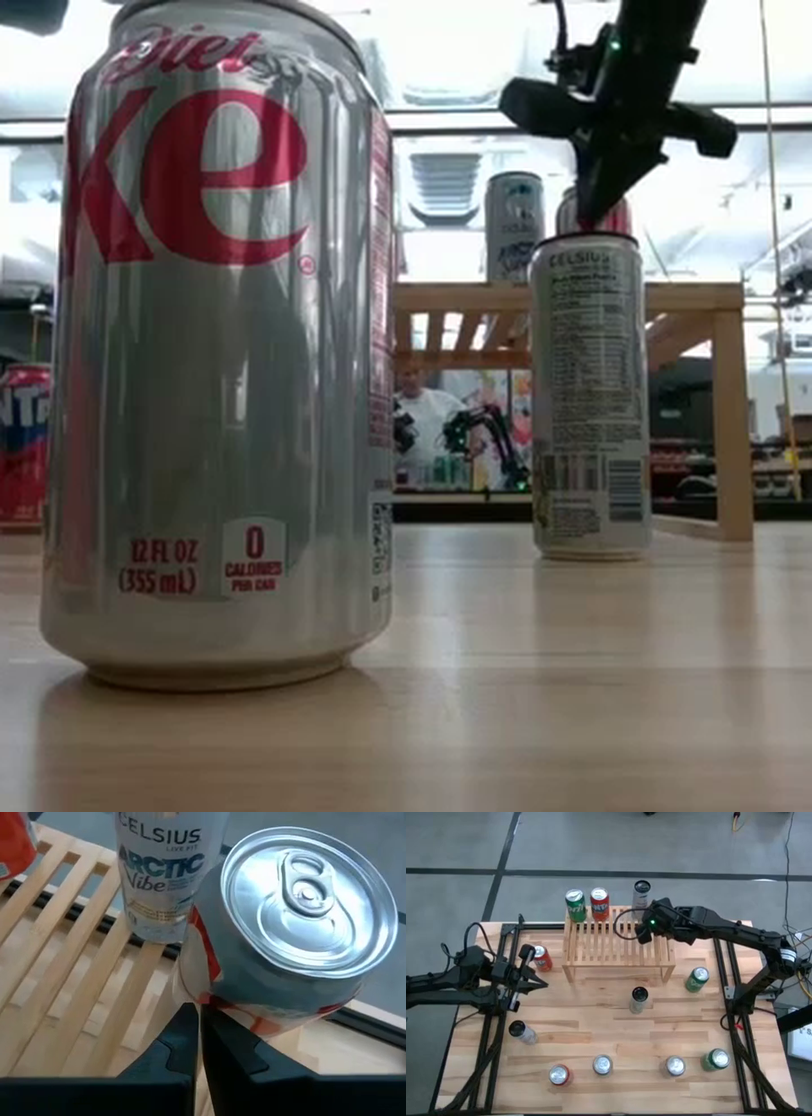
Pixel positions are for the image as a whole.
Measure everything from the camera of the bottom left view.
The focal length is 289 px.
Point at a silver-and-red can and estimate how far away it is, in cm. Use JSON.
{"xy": [295, 945], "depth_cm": 8.7}
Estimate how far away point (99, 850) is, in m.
0.24
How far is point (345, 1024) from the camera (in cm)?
37.3
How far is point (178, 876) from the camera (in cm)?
14.3
